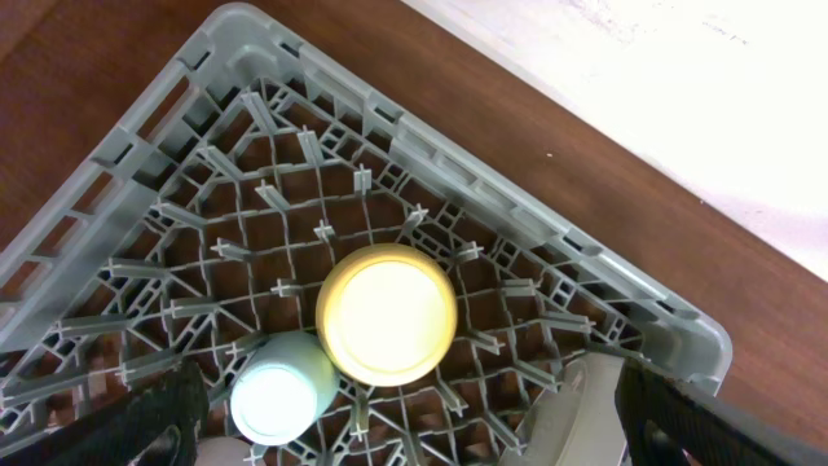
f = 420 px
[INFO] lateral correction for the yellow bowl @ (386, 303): left
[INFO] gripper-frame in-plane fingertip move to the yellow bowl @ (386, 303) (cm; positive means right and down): -2, 11
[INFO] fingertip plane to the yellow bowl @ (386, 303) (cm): 19
